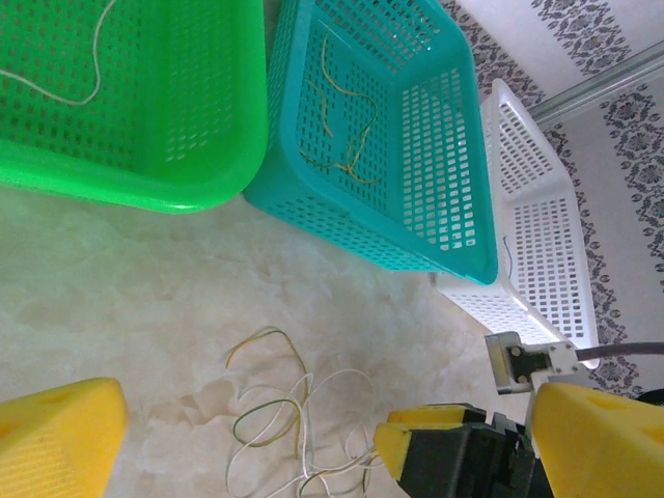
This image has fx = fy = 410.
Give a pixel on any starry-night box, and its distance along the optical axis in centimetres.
I can't find the starry-night box in this picture.
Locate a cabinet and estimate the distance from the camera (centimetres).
The camera can't see the cabinet from here.
Do you see a green basket anywhere? Reply YES or NO.
YES
